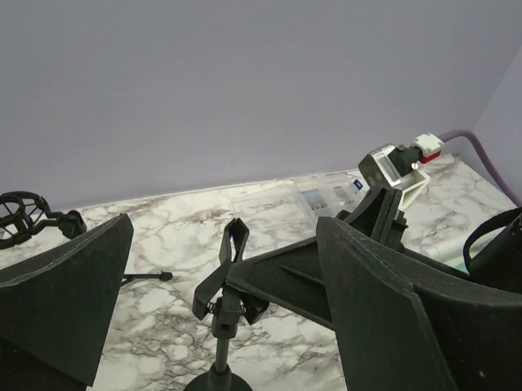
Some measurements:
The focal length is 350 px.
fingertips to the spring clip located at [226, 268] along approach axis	32 millimetres.
